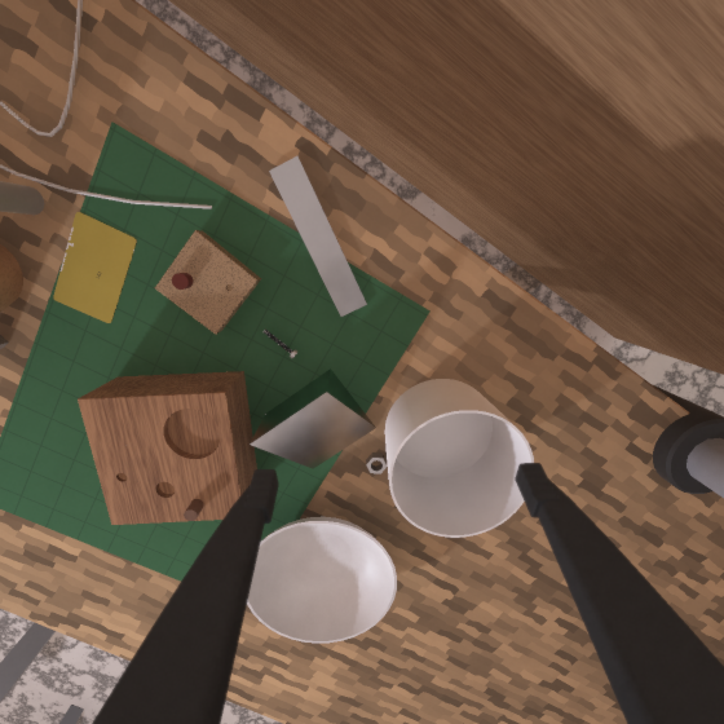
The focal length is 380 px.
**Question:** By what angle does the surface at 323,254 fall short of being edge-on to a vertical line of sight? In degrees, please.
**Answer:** 90

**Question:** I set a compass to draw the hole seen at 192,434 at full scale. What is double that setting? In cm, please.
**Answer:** 5

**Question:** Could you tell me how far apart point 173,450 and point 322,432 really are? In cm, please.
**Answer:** 13

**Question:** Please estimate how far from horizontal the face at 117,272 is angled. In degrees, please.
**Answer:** 0

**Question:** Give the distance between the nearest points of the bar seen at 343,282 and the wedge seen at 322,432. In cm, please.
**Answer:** 5

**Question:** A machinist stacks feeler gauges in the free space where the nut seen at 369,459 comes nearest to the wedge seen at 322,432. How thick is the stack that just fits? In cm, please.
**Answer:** 2

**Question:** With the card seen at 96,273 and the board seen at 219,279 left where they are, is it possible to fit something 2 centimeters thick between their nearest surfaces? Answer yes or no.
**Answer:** yes

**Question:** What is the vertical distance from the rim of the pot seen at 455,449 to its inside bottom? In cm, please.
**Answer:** 8

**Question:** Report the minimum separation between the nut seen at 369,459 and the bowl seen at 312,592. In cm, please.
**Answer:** 5

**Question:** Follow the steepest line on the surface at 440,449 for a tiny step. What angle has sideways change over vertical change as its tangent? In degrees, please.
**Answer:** 90

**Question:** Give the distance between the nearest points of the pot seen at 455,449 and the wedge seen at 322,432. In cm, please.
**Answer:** 1

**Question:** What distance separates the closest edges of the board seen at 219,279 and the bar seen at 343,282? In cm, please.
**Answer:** 5

